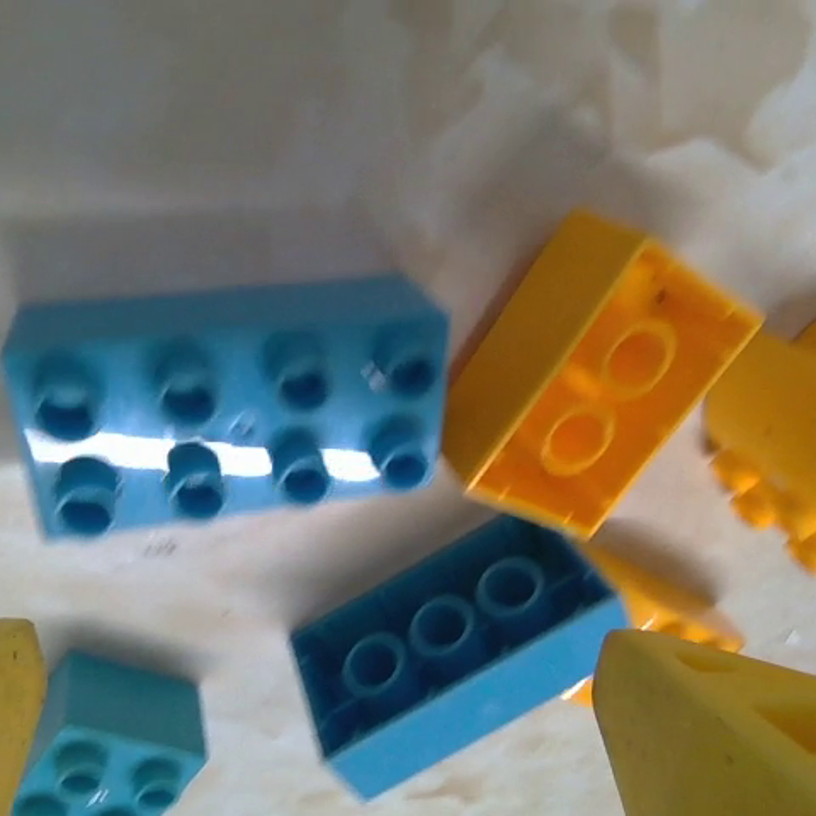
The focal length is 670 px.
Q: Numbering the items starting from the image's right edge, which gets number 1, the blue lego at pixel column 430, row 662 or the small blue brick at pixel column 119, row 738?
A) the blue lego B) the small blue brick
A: A
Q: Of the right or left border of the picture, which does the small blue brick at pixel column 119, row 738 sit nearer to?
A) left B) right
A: A
